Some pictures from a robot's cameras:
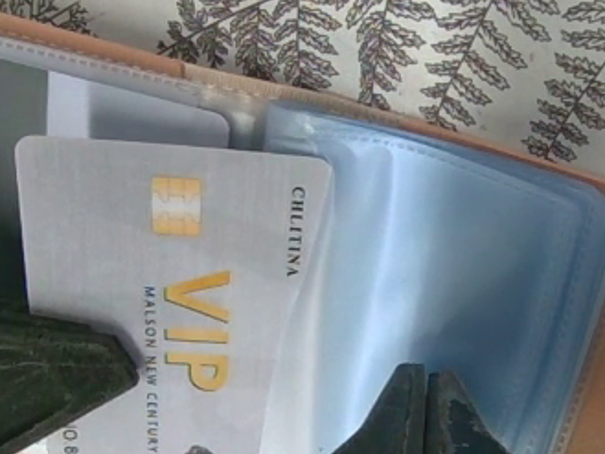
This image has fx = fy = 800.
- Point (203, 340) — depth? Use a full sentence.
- Seen from the camera, point (203, 340) lies at a depth of 16.1 centimeters.
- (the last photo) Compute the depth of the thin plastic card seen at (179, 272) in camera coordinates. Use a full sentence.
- The camera sees the thin plastic card seen at (179, 272) at a depth of 15.5 centimeters.
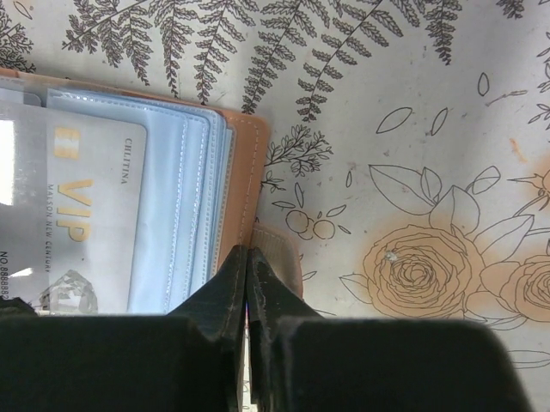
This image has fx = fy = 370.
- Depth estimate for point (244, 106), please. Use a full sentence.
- Along the camera's viewing axis, point (244, 106) is 13.4 centimeters out.
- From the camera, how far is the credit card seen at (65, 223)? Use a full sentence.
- The distance between the lens and the credit card seen at (65, 223) is 14.0 centimeters.
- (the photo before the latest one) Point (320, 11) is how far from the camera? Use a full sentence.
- As far as I can tell, point (320, 11) is 15.2 centimeters from the camera.
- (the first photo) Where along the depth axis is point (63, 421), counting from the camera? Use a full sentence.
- Point (63, 421) has a depth from the camera of 15.9 centimeters.
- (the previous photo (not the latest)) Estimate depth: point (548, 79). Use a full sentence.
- Measured from the camera, point (548, 79) is 13.2 centimeters away.
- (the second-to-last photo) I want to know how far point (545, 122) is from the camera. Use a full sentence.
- The distance from the camera to point (545, 122) is 13.4 centimeters.
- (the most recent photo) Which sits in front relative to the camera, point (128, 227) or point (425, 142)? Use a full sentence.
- Weighing point (128, 227) against point (425, 142) for camera distance, the nearer is point (425, 142).
